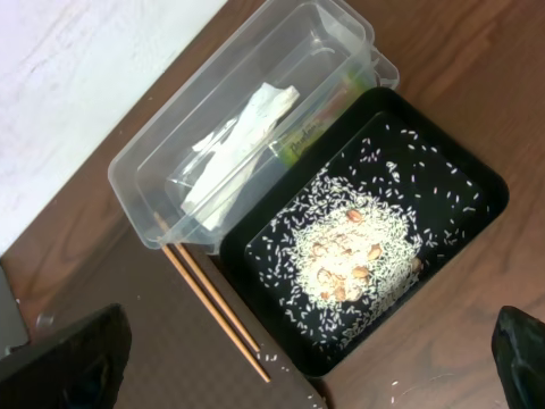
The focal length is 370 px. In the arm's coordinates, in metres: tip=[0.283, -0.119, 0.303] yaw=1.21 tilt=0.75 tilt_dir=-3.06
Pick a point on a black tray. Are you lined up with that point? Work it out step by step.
Black tray: pixel (458, 185)
Where the gripper would land if lowered straight down: (419, 302)
Gap right in the picture ~ 0.047 m
Gap up in the picture ~ 0.119 m
Picture right, in the arm's axes = (cos(yaw), sin(yaw)) = (cos(1.21), sin(1.21)) = (0.353, 0.936)
Picture up, in the arm's axes = (-sin(yaw), cos(yaw)) = (-0.936, 0.353)
Move = gap right * picture right + gap up * picture up = 0.047 * (0.353, 0.936) + 0.119 * (-0.936, 0.353) = (-0.095, 0.086) m
Target = tip + move = (0.283, -0.119) + (-0.095, 0.086) = (0.188, -0.033) m
Length of the move = sqrt((-0.095)**2 + 0.086**2) = 0.128 m
Lined up (within 0.02 m)? 0.128 >= 0.02, so no
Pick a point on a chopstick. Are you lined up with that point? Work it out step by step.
Chopstick: pixel (240, 345)
Where the gripper would land if lowered straight down: (419, 302)
Gap right in the picture ~ -0.205 m
Gap up in the picture ~ -0.052 m
Picture right, in the arm's axes = (cos(yaw), sin(yaw)) = (cos(1.21), sin(1.21)) = (0.353, 0.936)
Picture up, in the arm's axes = (-sin(yaw), cos(yaw)) = (-0.936, 0.353)
Move = gap right * picture right + gap up * picture up = -0.205 * (0.353, 0.936) + (-0.052) * (-0.936, 0.353) = (-0.024, -0.210) m
Target = tip + move = (0.283, -0.119) + (-0.024, -0.210) = (0.259, -0.329) m
Length of the move = sqrt((-0.024)**2 + (-0.210)**2) = 0.211 m
Lined up (within 0.02 m)? 0.211 >= 0.02, so no
